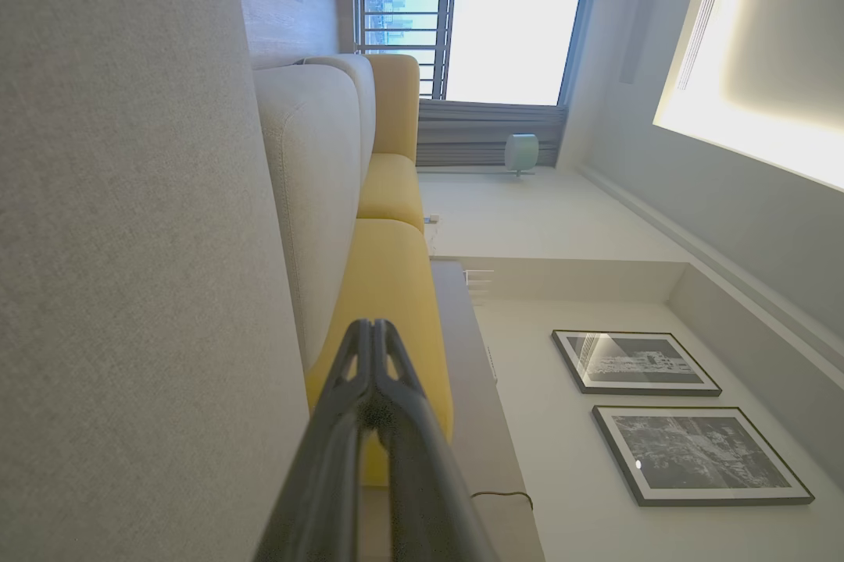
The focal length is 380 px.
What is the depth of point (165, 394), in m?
0.211
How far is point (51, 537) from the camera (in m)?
0.145
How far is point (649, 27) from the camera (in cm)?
280.7
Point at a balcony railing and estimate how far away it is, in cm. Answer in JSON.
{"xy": [405, 26], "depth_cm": 336.9}
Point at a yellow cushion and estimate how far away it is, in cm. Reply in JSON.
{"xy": [388, 289], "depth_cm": 124.7}
